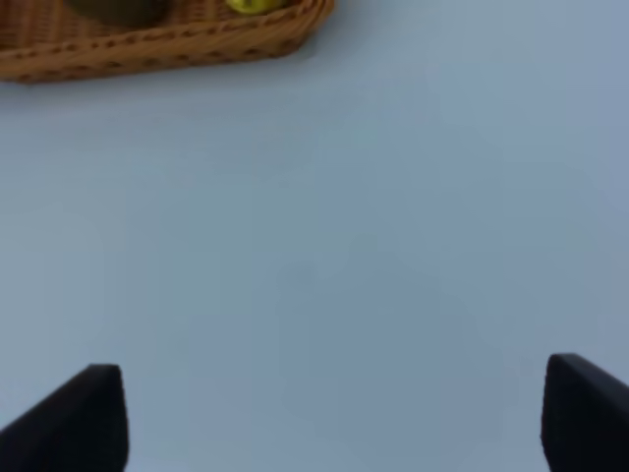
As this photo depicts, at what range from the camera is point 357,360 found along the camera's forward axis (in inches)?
14.11

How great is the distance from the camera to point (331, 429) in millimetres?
350

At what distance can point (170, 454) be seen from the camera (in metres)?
0.358

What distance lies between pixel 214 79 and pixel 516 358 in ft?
0.886

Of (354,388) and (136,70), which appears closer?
(354,388)

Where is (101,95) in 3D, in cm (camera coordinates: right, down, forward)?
(-15.3, -10.0, 43.0)

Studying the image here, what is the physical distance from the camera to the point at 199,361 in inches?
14.58

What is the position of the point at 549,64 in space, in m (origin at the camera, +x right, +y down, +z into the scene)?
(0.151, -0.112, 0.392)

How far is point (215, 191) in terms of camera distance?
399 mm

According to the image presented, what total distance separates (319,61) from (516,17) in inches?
5.27

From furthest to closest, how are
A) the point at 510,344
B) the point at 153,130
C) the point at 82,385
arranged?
the point at 153,130 → the point at 510,344 → the point at 82,385

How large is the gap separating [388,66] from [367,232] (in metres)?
0.117

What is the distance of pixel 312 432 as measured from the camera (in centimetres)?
35.1

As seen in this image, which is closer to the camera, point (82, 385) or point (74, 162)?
point (82, 385)

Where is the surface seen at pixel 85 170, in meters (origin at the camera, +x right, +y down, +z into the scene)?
(-0.159, -0.046, 0.416)

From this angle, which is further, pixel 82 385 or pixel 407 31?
pixel 407 31

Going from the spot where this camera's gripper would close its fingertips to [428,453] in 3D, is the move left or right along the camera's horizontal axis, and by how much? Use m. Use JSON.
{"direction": "right", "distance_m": 0.061}

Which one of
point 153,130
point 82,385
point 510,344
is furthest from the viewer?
point 153,130

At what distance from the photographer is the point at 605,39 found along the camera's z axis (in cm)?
39.1

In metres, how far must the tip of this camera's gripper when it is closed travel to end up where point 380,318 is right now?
0.247

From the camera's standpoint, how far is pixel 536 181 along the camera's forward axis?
37.3 cm

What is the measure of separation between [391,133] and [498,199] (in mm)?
81

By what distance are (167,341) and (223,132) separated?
14.4cm

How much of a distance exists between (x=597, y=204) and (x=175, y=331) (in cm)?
27.0

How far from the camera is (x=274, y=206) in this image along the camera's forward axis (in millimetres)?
391

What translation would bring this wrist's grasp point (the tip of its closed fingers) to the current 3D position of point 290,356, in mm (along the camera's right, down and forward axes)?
(-18, 43, 244)

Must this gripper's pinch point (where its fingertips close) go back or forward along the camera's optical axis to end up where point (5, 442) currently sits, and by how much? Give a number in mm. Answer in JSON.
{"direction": "back", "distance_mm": 31}
